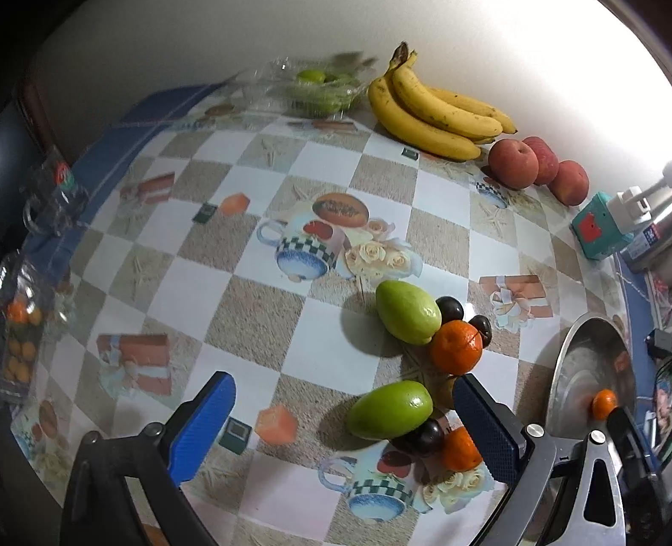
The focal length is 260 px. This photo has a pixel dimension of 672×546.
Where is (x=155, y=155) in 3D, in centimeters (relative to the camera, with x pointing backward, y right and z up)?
(-27.2, -24.6, 16.8)

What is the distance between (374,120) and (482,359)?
0.333m

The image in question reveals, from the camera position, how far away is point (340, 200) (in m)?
0.248

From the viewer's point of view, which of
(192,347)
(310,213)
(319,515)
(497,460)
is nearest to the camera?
(497,460)

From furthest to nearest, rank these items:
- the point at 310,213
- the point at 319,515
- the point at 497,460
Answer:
the point at 310,213
the point at 319,515
the point at 497,460

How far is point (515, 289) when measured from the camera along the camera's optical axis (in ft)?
0.717

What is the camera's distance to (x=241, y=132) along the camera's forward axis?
29.2 cm

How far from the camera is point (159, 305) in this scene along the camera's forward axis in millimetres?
189

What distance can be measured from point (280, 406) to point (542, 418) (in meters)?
0.239

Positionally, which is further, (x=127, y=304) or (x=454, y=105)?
(x=454, y=105)

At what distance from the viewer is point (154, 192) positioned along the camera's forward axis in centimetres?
24.5

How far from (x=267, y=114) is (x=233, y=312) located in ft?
0.962

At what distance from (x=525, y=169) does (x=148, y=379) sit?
46.2 centimetres

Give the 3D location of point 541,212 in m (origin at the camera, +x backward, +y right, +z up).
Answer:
(-0.278, 0.286, 0.093)

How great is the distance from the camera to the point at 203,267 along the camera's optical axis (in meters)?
0.208

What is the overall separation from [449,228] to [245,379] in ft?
0.751

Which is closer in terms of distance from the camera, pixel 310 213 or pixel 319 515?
pixel 319 515

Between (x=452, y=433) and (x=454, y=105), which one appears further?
(x=454, y=105)

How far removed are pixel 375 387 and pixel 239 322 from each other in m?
0.113

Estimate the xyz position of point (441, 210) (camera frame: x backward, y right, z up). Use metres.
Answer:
(-0.253, 0.109, 0.068)

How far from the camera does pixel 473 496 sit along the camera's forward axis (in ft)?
0.428

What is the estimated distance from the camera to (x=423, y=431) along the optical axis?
0.142m

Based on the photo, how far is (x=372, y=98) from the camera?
0.288 meters
